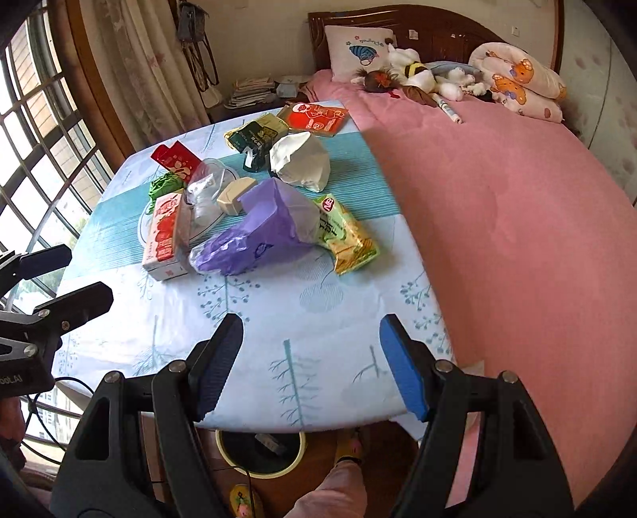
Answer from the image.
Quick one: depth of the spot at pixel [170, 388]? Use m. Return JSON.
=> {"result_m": 0.061}
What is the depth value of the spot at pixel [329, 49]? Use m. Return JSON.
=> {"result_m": 1.011}
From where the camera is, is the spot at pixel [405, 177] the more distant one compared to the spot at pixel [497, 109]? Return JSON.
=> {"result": false}
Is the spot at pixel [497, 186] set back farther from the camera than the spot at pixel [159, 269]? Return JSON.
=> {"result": true}
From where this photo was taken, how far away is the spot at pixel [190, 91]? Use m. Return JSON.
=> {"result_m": 0.915}
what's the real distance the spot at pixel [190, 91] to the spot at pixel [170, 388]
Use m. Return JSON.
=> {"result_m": 1.306}
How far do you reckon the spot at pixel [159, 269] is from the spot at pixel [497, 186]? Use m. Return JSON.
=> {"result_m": 0.779}
